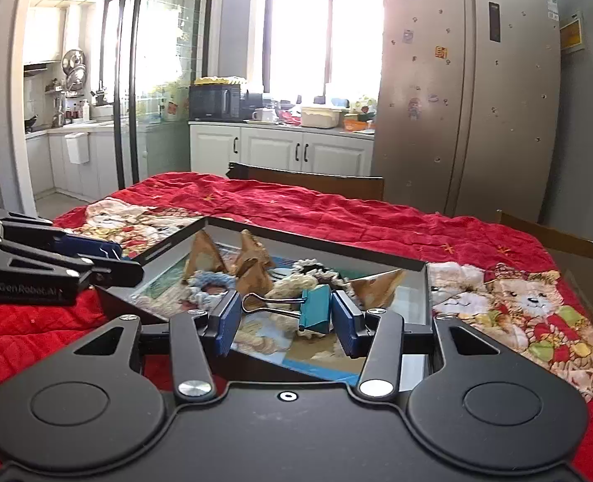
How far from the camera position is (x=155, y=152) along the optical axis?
199.7cm

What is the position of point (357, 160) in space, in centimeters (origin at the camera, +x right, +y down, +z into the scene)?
(36.2, -47.5, 177.6)

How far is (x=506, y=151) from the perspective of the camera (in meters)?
1.145

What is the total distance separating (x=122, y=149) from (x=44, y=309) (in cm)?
185.3

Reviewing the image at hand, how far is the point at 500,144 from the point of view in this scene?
1145 millimetres

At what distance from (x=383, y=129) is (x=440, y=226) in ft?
3.031

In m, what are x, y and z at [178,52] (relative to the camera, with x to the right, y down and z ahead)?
(-0.905, -1.438, 1.931)

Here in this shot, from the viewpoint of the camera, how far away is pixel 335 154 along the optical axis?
5.948 ft

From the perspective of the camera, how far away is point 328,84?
6.790ft

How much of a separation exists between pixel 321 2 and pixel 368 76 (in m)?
0.722

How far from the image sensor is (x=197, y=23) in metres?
1.962

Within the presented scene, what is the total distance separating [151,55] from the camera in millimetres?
1716

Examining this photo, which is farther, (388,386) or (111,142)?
(111,142)

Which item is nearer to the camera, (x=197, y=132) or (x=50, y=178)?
(x=197, y=132)

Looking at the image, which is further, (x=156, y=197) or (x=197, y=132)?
(x=197, y=132)

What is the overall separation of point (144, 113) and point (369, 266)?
6.667 feet

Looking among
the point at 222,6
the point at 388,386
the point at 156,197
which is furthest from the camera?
the point at 222,6

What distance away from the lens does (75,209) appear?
20.13 inches

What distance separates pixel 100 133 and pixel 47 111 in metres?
1.678

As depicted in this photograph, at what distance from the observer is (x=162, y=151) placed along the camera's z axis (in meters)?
2.050

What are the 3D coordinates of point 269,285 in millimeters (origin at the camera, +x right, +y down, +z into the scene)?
(-27, 45, 311)

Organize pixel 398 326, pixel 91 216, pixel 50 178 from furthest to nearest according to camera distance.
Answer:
pixel 50 178, pixel 91 216, pixel 398 326

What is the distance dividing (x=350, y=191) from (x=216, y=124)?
4.918 ft
